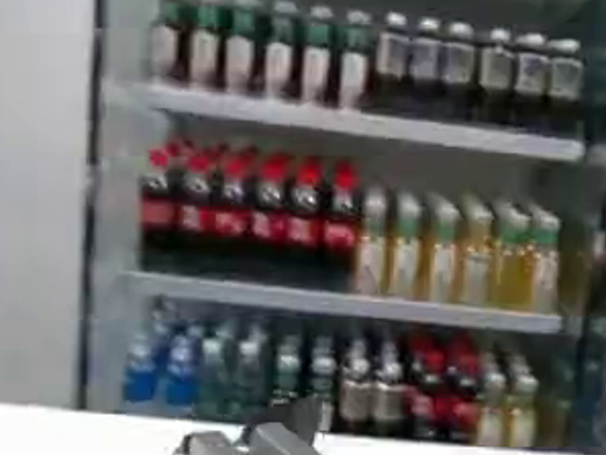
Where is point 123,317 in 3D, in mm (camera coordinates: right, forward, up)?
(-349, 1423, -181)

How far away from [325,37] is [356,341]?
0.651 meters

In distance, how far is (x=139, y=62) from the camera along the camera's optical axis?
1370mm

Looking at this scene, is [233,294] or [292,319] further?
[292,319]

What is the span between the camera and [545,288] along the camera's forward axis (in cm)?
132.6

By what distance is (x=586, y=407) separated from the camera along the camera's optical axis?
126.1cm

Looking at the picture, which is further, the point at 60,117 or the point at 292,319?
the point at 60,117

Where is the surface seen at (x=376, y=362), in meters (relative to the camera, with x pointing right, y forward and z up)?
(0.160, 1.438, -0.290)

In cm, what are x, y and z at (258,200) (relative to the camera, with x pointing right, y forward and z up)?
(-8.2, 136.4, 5.1)

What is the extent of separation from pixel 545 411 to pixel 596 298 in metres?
0.286

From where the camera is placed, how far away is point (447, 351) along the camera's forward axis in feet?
4.626

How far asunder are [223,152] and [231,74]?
24.8 cm

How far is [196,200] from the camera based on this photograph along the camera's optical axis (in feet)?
4.478

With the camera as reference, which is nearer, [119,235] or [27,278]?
[119,235]

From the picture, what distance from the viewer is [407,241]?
4.401 ft

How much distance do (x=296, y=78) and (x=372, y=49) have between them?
0.159 meters

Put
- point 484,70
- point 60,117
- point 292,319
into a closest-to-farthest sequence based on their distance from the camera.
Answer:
point 484,70, point 292,319, point 60,117

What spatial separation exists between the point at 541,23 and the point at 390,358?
2.823 ft

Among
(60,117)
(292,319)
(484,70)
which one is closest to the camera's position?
(484,70)

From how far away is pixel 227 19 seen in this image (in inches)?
53.19

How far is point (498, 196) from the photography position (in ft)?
5.279

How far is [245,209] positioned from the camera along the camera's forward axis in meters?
1.360

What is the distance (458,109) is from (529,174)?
14.13 inches
